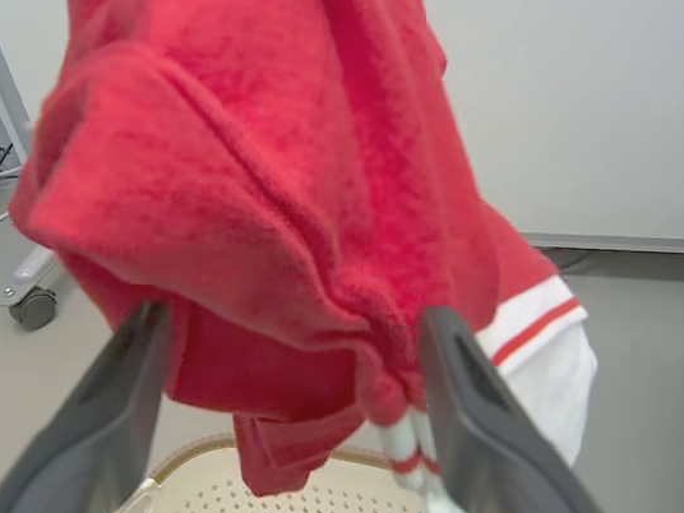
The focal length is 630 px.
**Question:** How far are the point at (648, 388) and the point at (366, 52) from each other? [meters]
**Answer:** From the point at (648, 388) to the point at (366, 52) it is 0.716 m.

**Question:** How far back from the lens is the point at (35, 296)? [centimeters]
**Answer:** Relative to the camera, the point at (35, 296) sits at a depth of 87.0 cm.

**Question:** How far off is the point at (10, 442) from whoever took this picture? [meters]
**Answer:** In camera coordinates, the point at (10, 442) has a depth of 0.718 m.

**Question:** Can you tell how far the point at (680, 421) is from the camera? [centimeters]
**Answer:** The point at (680, 421) appears at a camera distance of 66.5 cm.

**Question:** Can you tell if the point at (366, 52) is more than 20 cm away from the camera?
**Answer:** no

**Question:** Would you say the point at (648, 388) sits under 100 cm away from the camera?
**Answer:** yes

